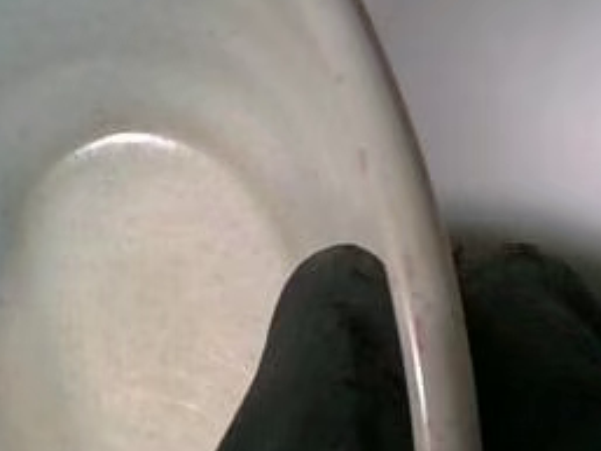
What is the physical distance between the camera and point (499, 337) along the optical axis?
72 mm

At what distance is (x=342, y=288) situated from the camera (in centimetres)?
7.2

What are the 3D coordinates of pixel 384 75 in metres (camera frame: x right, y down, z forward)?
(0.006, -0.010, 0.066)

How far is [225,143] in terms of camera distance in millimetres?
121

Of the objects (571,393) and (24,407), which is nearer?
(571,393)

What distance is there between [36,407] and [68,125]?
4.3 cm

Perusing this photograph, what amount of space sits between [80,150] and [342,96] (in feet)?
0.261

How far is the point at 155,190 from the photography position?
0.130 meters

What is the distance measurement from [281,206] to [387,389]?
53mm

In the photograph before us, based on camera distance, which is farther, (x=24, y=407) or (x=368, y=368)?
(x=24, y=407)

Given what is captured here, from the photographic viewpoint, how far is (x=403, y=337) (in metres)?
0.064

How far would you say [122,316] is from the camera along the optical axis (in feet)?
0.438

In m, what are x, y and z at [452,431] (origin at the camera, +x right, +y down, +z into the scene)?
(0.010, 0.014, 0.063)

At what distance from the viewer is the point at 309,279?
0.248 feet

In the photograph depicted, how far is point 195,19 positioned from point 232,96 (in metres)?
0.010

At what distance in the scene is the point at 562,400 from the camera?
6.6 centimetres

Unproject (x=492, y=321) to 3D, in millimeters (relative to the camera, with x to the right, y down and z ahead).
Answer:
(15, 8, 74)

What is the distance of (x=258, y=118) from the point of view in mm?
114

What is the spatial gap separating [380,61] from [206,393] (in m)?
0.070

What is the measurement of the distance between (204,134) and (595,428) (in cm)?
7.3
